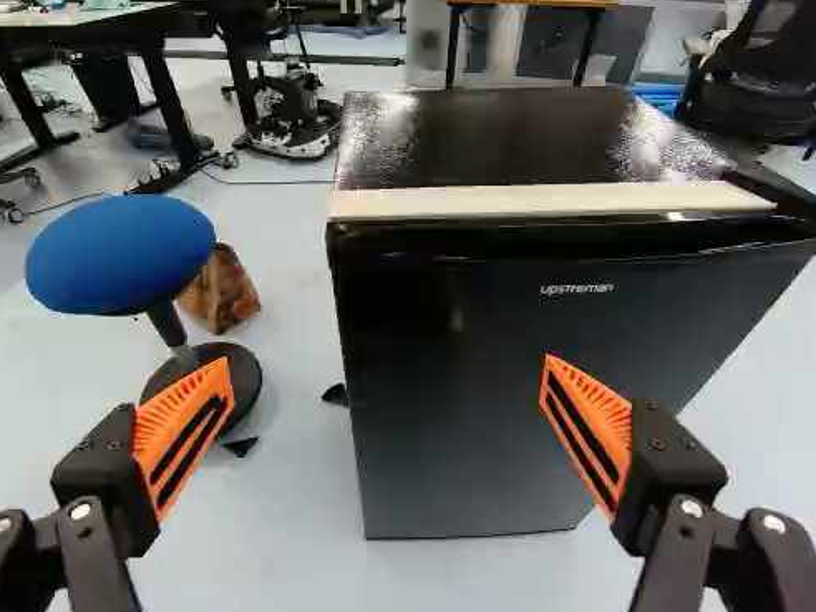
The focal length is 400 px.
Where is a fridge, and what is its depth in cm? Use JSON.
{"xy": [516, 141], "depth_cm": 47.6}
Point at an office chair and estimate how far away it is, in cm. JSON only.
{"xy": [777, 57], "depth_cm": 139.3}
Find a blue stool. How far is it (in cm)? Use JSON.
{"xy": [121, 257], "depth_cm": 64.8}
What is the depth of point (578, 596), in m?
0.773
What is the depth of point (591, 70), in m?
2.743
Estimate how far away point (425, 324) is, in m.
0.401
